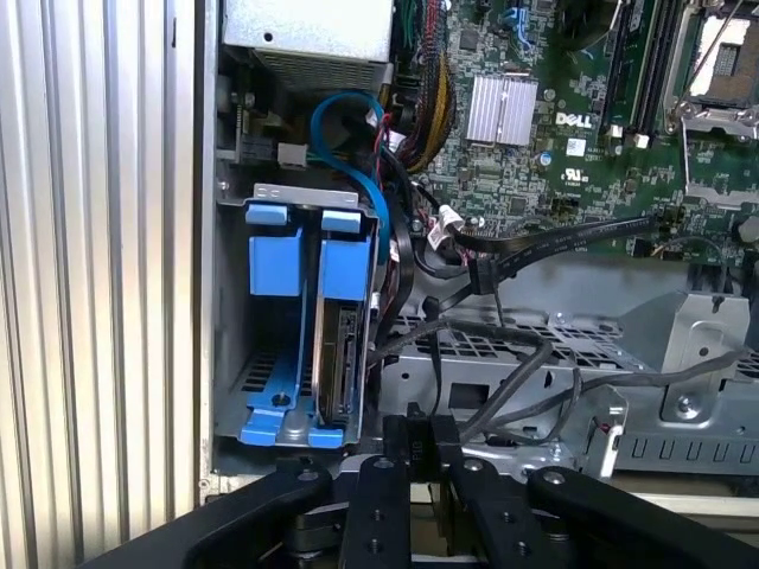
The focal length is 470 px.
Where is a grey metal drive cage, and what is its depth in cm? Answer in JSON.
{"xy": [311, 193], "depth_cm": 19.9}
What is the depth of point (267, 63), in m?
0.20
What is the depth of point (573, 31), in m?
0.27
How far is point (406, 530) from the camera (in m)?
0.09
